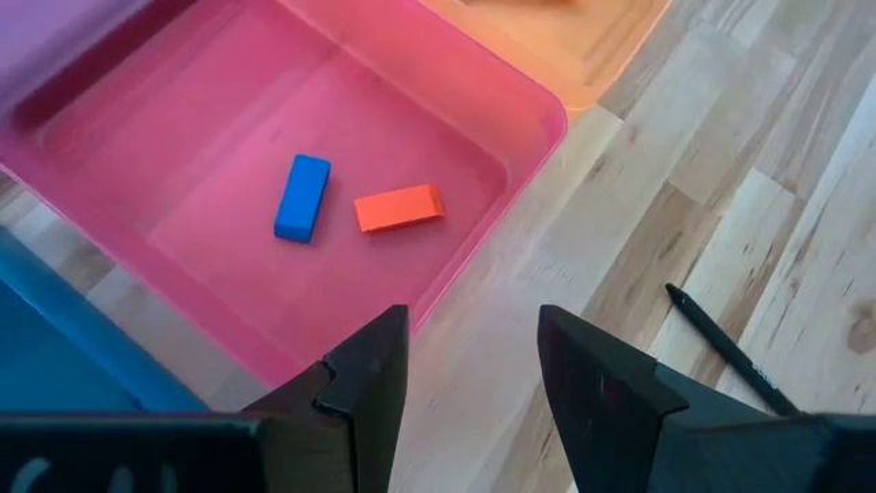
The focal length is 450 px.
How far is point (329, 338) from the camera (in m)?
0.241
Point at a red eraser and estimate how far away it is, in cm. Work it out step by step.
Position in the image: (398, 208)
Edge pixels: (356, 217), (440, 198)
Size in the image = sqrt((440 - 356)**2 + (217 - 198)**2) = 86 px
True size ~ 5.0 cm
Depth = focal length * true size / size in the image = 450 * 5.0 / 86 = 26.2 cm
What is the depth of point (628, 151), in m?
0.295
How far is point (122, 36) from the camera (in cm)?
26.4
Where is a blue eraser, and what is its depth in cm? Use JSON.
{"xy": [303, 196], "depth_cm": 25.1}
